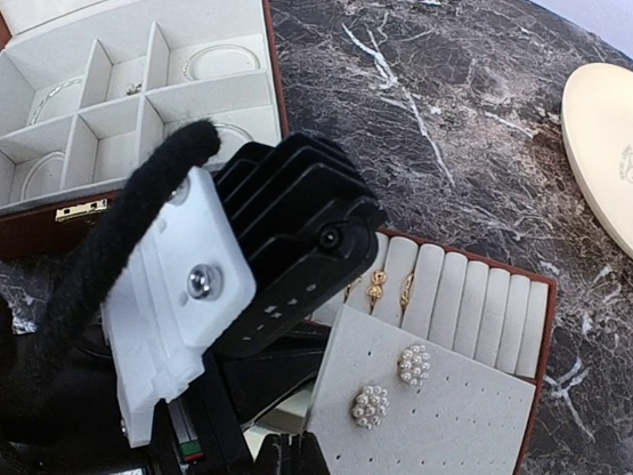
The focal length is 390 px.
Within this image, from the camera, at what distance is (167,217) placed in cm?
8.2

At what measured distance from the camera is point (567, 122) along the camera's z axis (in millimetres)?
238

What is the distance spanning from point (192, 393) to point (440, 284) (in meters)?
0.14

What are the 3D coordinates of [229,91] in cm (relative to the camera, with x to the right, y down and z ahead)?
(-5.7, -9.7, 24.4)

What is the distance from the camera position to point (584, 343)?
211 mm

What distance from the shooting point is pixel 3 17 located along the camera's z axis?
0.721 ft

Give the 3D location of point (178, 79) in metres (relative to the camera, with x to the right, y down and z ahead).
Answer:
(-0.105, -0.123, 0.273)

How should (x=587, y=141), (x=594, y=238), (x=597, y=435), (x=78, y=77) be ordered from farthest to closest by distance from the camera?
1. (x=78, y=77)
2. (x=587, y=141)
3. (x=594, y=238)
4. (x=597, y=435)

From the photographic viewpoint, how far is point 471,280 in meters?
0.20

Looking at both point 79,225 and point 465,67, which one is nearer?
point 79,225

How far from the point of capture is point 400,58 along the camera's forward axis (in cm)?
28.8

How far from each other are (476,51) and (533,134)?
0.09 meters

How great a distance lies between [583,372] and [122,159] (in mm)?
345

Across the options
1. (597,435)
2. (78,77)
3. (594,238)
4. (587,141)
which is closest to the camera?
(597,435)

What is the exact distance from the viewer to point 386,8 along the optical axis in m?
0.31

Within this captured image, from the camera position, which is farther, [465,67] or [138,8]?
[465,67]

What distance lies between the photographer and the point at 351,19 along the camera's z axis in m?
0.30

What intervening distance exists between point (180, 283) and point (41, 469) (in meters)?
0.09

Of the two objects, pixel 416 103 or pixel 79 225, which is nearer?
pixel 79 225

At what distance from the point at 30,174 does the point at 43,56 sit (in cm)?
10.5

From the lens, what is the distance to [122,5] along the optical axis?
0.23 metres

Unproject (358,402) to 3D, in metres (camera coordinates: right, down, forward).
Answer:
(0.013, 0.048, 0.107)

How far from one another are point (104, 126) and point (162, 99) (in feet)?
0.17
